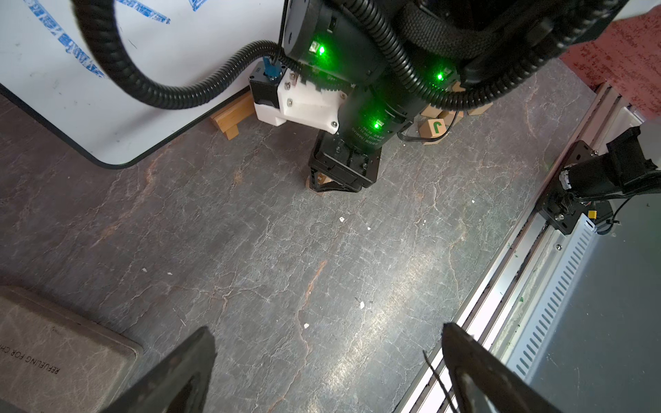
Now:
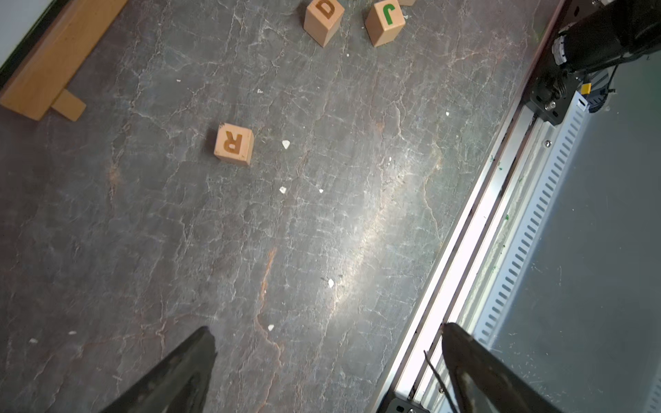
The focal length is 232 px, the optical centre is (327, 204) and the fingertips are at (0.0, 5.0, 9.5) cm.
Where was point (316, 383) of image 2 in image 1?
[331, 397]
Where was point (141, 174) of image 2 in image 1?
[254, 180]
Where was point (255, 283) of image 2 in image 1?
[304, 283]
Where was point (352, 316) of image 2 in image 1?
[374, 342]
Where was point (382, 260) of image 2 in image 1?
[407, 300]
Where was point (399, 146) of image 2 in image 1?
[433, 214]
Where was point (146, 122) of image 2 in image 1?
[268, 151]
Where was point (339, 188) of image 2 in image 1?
[383, 230]
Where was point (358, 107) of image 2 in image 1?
[406, 179]
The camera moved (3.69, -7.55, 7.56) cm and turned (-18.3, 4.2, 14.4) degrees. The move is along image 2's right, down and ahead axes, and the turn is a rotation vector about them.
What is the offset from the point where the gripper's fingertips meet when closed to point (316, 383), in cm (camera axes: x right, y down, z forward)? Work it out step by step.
Same point in image 1: (331, 397)
Lens distortion: small
Without the rotation = (331, 397) rotated by (18.3, -4.2, -14.4) degrees = (346, 292)
Disparity in y = 292 − 383 = -91 px
Pixels from centre = 292 − 204 = 88 px
Depth = (focal length × move down − pixels from centre × move ahead) ÷ disparity = (232 × (-7.55) − 88 × 7.56) ÷ (-91) = (-1751.6 − 665.28) ÷ (-91) = -2416.88 ÷ (-91) = 26.6 cm
Right of the camera ≈ -1.3 cm
Down from the camera ≈ 19.2 cm
Offset = (right, down, depth) − fingertips = (-1.3, 19.2, 26.6) − (0.0, 5.0, 9.5) = (-1.3, 14.2, 17.1) cm
Between the fingers? no
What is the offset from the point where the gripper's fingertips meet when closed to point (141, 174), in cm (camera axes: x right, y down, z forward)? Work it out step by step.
Same point in image 1: (254, 180)
Lens distortion: small
Without the rotation = (254, 180) rotated by (18.3, -4.2, -14.4) degrees = (214, 123)
Disparity in x = 214 − 141 = 73 px
Pixels from centre = 214 − 327 = -113 px
Depth = (focal length × move right − pixels from centre × move ahead) ÷ disparity = (232 × 3.69 − (-113) × 7.56) ÷ 73 = (856.08 − (-854.28)) ÷ 73 = 1710.36 ÷ 73 = 23.4 cm
Right of the camera = (x − centre x) × depth ÷ focal length = (141 − 327) × 23.4 ÷ 232 = -18.8 cm
Down from the camera = (y − centre y) × depth ÷ focal length = (174 − 204) × 23.4 ÷ 232 = -3.0 cm
Offset = (right, down, depth) − fingertips = (-18.8, -3.0, 23.4) − (0.0, 5.0, 9.5) = (-18.8, -8.0, 13.9) cm
Between the fingers? no
